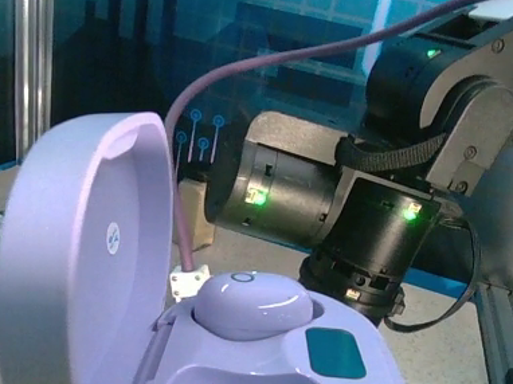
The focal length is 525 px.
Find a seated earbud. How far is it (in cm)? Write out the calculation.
Position in the image: (252, 305)
Edges: (192, 306), (313, 306)
Apparent span = 313 − 192 = 121 px
Actual span ≈ 2.0 cm
Distance = focal length × actual span / apparent span = 525 × 2.0 / 121 = 8.7 cm
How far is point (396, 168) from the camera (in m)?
0.261
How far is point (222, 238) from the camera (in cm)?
71.4
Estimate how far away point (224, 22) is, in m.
0.717
